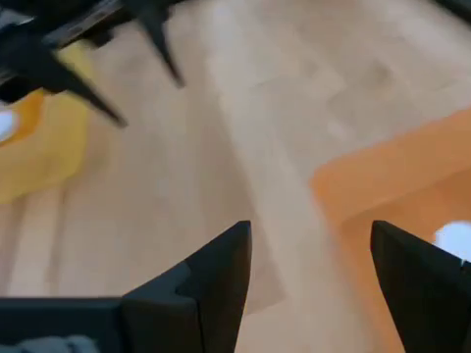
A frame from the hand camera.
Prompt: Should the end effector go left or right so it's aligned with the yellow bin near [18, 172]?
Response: left

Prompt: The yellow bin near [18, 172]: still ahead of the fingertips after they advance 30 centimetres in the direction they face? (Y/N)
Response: N

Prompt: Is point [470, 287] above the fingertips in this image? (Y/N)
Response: N

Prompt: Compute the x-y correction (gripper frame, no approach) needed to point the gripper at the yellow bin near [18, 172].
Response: left: 27.8 centimetres / down: 5.1 centimetres

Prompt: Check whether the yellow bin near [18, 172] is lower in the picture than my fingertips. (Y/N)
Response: N

